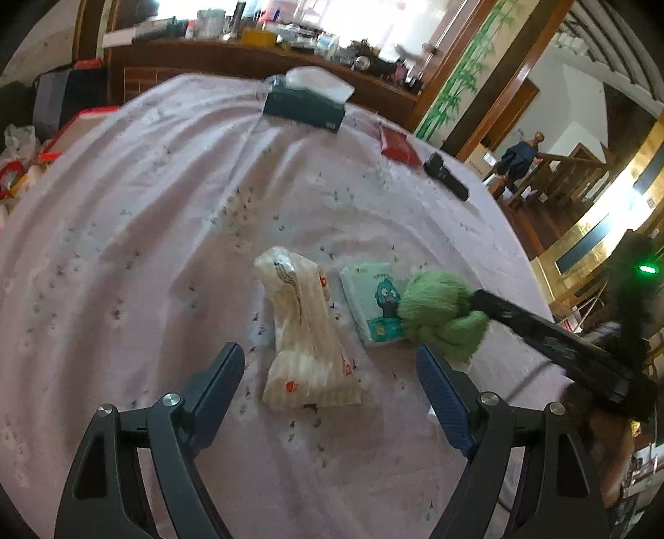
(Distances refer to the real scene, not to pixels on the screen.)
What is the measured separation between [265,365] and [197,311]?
64mm

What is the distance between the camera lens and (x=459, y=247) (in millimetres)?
369

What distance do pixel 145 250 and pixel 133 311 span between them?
5.9 centimetres

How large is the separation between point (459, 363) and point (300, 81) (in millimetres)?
514

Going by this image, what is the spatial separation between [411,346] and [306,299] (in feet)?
0.392

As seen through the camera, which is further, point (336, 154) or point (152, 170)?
point (336, 154)

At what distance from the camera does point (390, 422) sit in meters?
0.180

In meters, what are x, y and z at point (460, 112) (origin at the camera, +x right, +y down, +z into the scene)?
(0.523, -0.646, 0.824)

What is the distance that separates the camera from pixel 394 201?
0.369 meters

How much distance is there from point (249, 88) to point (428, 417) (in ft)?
2.186

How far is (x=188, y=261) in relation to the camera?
173mm

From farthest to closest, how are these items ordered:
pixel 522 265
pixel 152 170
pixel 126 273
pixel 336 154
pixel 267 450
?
pixel 522 265 → pixel 336 154 → pixel 152 170 → pixel 126 273 → pixel 267 450

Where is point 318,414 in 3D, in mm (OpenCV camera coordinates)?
(-10, 105, 166)

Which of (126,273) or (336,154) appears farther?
(336,154)

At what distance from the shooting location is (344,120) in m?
0.496

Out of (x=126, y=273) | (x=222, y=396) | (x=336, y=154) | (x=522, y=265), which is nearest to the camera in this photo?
(x=222, y=396)

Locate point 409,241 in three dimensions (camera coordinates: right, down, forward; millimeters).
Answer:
(100, -36, 324)

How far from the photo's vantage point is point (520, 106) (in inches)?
123.32

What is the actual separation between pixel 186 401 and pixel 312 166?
1.104 ft

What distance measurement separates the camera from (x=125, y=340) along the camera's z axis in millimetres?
139

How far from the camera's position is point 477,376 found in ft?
0.777

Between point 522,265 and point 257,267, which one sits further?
point 522,265

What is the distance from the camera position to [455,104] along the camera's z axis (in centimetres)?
79.8
